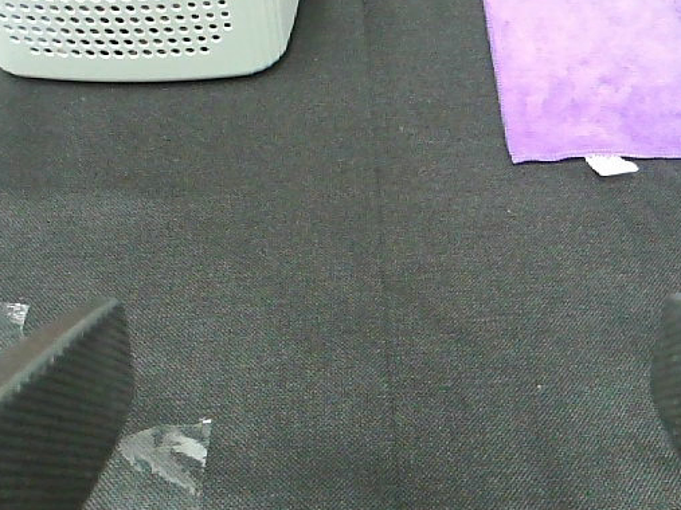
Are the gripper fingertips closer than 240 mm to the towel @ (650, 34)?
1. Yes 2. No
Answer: 2
